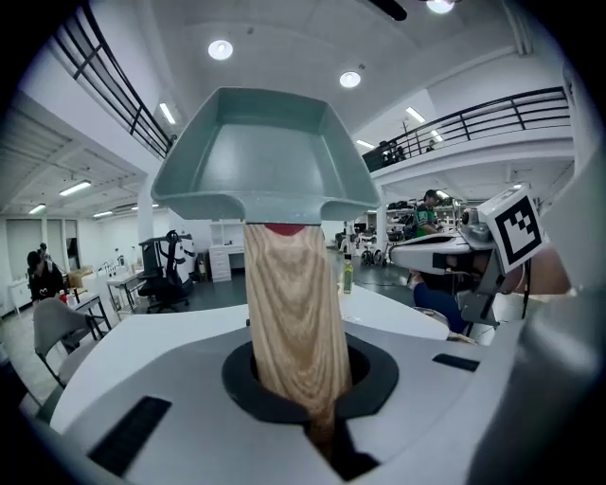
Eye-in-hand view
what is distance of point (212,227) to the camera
Close to 9.6 feet.
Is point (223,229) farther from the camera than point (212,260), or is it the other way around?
Point (223,229) is the farther one.
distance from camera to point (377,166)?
About 12.5 feet from the camera.
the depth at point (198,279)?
It's about 8.5 feet away.
